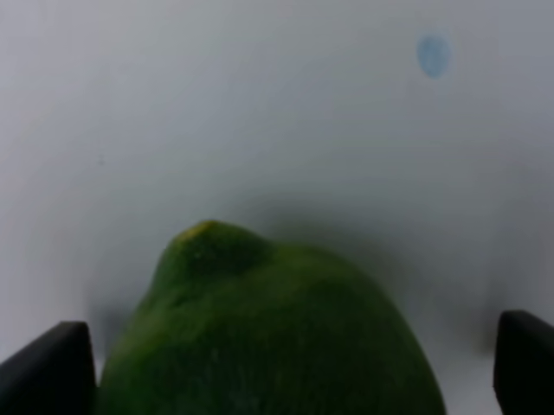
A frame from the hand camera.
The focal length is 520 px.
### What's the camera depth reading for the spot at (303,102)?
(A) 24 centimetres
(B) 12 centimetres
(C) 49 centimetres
(B) 12 centimetres

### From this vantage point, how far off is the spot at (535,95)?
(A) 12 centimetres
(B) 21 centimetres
(A) 12 centimetres

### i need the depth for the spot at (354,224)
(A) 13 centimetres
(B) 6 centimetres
(A) 13 centimetres

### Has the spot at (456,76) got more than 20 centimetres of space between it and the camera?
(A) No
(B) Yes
(A) No

